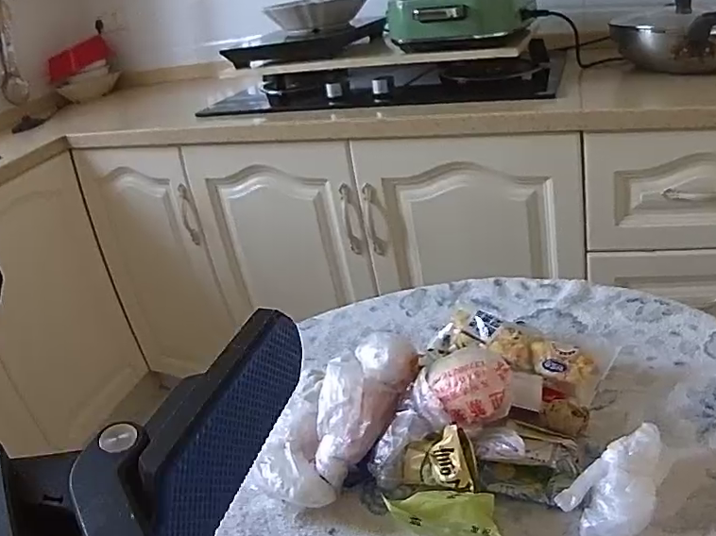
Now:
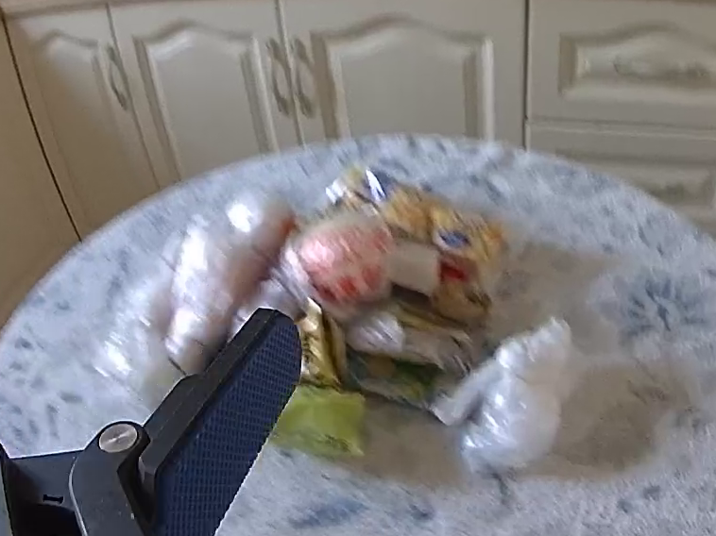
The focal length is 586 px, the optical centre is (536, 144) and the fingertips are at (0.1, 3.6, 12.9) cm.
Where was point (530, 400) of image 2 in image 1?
[633, 486]
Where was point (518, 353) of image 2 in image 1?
[620, 451]
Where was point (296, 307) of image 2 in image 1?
[427, 427]
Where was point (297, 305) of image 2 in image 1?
[428, 426]
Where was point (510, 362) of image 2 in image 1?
[615, 459]
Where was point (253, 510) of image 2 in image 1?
out of view
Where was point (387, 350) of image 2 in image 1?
[510, 458]
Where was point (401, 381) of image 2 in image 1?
[522, 482]
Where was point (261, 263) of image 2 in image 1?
[394, 395]
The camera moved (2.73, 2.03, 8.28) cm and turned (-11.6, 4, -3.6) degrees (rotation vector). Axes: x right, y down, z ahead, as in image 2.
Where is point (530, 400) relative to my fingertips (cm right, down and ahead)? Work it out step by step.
Same point in image 1: (633, 486)
Lens distortion: too large to triangulate
Depth by eye ≈ 26.3 cm
Right of the camera ≈ -0.3 cm
Down from the camera ≈ 12.4 cm
Offset = (right, down, depth) - fingertips = (-0.3, 12.4, 26.3) - (0.1, 3.6, 12.9) = (-0.4, 8.8, 13.4) cm
Would closing now pinch that exact spot? no
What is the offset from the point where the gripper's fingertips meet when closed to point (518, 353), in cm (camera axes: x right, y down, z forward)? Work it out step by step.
Same point in image 1: (620, 451)
Lens distortion: too large to triangulate
Depth by eye ≈ 27.4 cm
Right of the camera ≈ -0.9 cm
Down from the camera ≈ 10.3 cm
Offset = (right, down, depth) - fingertips = (-0.9, 10.3, 27.4) - (0.1, 3.6, 12.9) = (-1.0, 6.7, 14.5) cm
Would closing now pinch that exact spot? no
